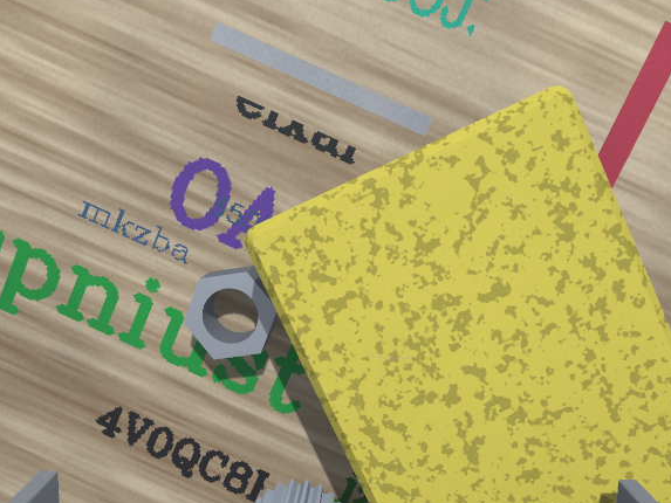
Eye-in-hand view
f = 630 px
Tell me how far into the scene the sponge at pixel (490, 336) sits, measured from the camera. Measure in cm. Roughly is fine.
Its depth is about 12 cm.
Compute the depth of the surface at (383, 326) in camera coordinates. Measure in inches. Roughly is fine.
The depth is 5 in.
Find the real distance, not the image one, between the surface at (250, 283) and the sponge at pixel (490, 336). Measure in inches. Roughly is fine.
Estimated: 2 in.
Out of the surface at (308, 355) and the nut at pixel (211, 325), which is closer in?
The surface at (308, 355) is nearer.
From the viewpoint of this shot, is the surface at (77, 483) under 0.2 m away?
Yes.
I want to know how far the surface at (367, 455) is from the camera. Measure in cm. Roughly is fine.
Approximately 12 cm.
